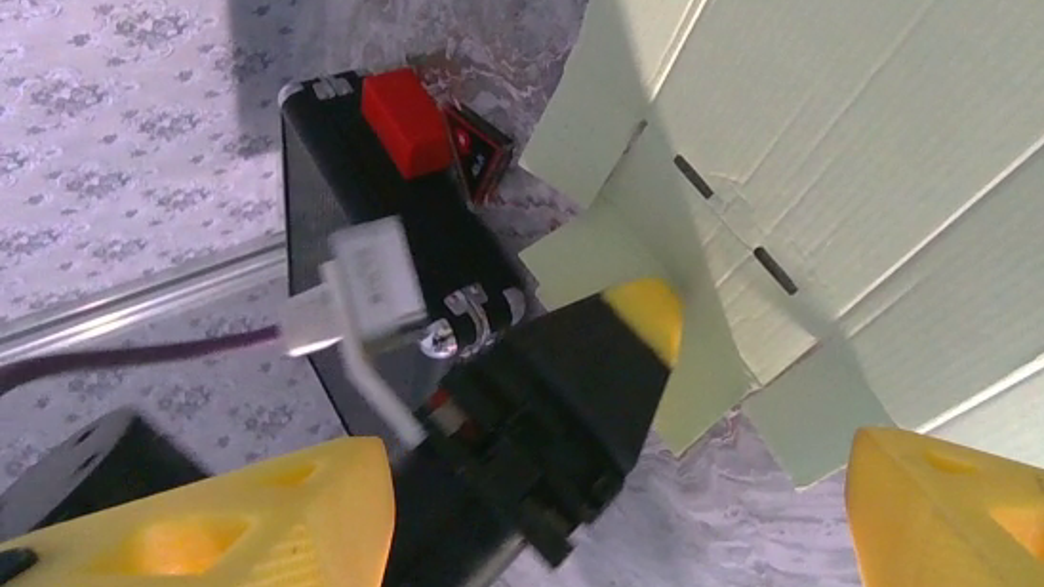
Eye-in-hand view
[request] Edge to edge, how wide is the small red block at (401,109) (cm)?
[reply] About 3.8 cm.
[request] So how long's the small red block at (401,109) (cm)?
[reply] About 6.8 cm.
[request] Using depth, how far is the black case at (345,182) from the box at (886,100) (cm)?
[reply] About 31.7 cm.
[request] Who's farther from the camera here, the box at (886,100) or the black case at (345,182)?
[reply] The black case.
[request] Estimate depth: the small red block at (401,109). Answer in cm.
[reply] About 43.0 cm.
